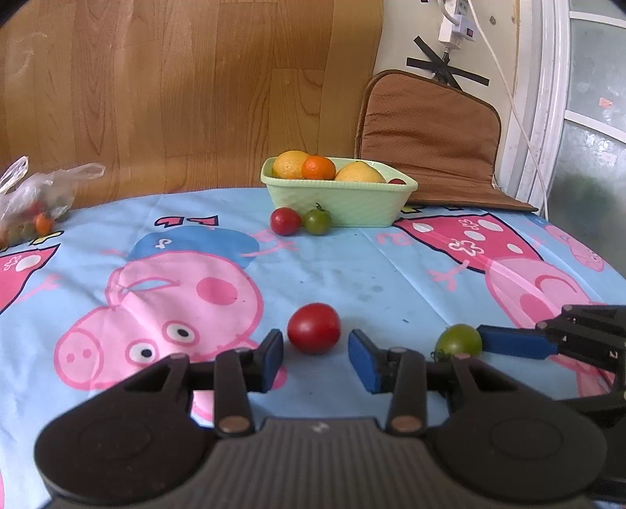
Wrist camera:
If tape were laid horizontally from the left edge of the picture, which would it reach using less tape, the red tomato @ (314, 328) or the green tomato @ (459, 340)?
the red tomato
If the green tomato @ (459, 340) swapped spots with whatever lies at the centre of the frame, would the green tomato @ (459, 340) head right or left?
left
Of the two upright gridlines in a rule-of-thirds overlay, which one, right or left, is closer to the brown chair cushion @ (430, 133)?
right
